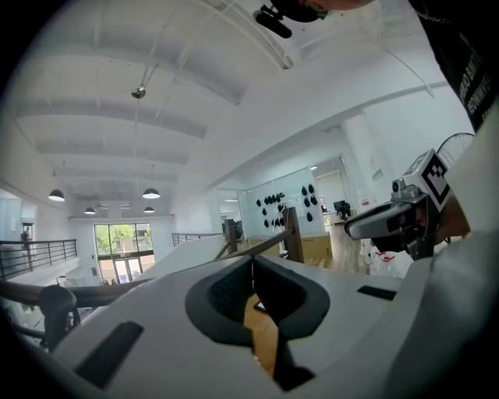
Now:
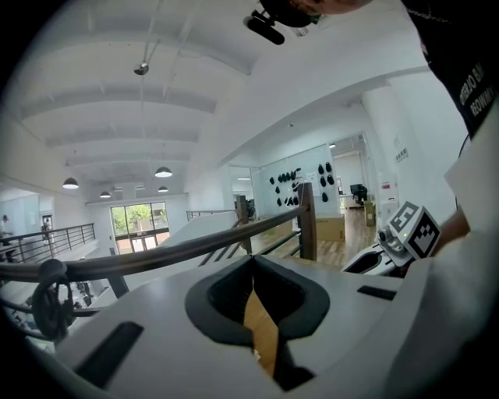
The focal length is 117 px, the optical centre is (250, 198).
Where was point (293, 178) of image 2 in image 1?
[279, 200]
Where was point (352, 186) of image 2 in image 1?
[335, 203]
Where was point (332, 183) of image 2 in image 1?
[315, 203]
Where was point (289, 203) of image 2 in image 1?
[276, 224]
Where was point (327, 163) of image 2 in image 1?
[310, 184]
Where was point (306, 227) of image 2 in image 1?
[292, 248]
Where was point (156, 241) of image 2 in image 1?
[140, 264]
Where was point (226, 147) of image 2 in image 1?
[215, 172]
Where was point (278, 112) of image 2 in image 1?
[264, 143]
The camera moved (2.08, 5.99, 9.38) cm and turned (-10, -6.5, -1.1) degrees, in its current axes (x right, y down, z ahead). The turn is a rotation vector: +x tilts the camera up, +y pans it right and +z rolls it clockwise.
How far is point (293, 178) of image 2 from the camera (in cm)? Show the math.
In image 1: (279, 200)
Lens distortion: small
Corrected for the turn = (279, 200) rotated by (10, 6.5, 1.1) degrees = (294, 180)
Parallax in y = 180 - 178 = 2 px, too small to triangulate
Estimated depth ≈ 329.6 cm
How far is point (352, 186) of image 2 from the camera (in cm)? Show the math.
In image 1: (335, 203)
Lens distortion: too large to triangulate
Estimated depth ≈ 457.8 cm
